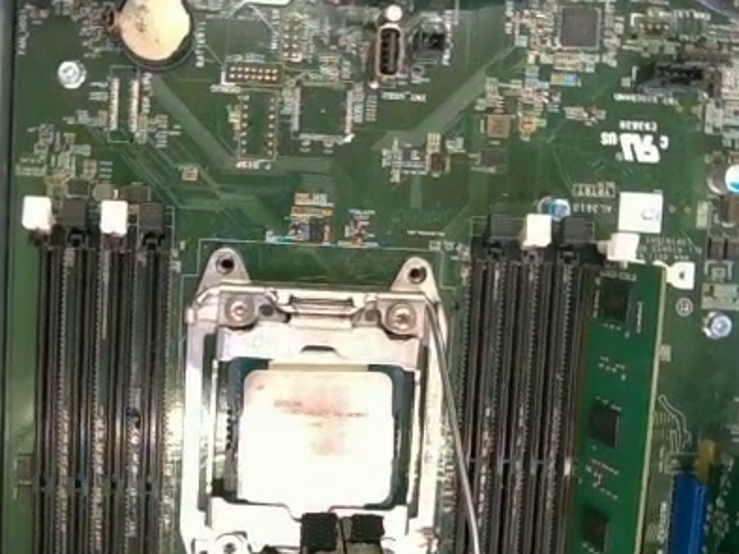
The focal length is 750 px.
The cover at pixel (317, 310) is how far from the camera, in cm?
21.3 cm
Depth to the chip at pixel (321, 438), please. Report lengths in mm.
213 mm
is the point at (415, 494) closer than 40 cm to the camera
Yes
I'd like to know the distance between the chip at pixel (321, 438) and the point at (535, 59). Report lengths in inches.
5.0 in
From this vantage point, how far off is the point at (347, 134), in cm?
21.6 cm
